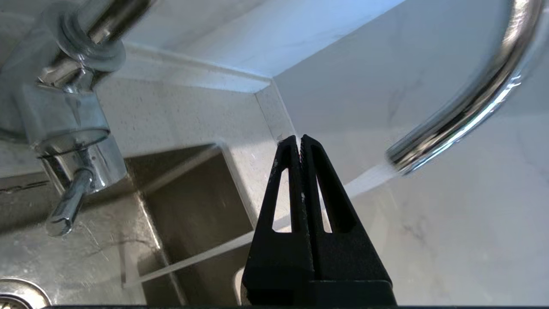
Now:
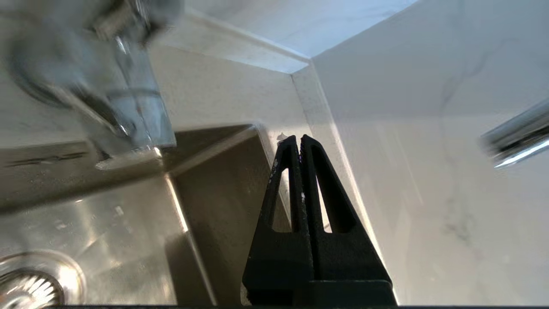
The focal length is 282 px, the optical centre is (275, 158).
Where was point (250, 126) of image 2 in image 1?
[213, 145]
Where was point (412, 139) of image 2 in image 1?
[367, 149]
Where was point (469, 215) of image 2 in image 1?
[422, 217]
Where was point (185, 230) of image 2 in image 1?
[158, 247]
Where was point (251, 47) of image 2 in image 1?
[211, 72]
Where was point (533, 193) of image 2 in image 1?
[473, 193]
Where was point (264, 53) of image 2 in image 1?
[224, 76]
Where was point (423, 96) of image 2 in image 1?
[374, 109]
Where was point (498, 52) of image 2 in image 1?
[433, 69]
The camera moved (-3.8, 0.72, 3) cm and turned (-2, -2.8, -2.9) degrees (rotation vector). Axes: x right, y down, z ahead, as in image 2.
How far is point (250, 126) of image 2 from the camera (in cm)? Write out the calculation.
In image 1: (213, 145)
Lens distortion: small
Corrected for the turn = (213, 145) rotated by (2, 2.8, 2.9) degrees = (228, 133)
Disparity in x = 228 - 250 = -22 px
Pixels from centre = 228 - 275 = -47 px
Depth = (focal length * move right - pixels from centre * move ahead) / disparity = (282 * (-3.8) - (-47) * 3) / (-22) = (-1071.6 - (-141)) / (-22) = -930.6 / (-22) = 42.3 cm
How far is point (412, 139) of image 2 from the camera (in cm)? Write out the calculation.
In image 1: (367, 149)
Lens distortion: small
Corrected for the turn = (367, 149) rotated by (2, 2.8, 2.9) degrees = (383, 144)
Disparity in x = 383 - 412 = -29 px
Pixels from centre = 383 - 275 = 108 px
Depth = (focal length * move right - pixels from centre * move ahead) / disparity = (282 * (-3.8) - 108 * 3) / (-29) = (-1071.6 - 324) / (-29) = -1395.6 / (-29) = 48.1 cm
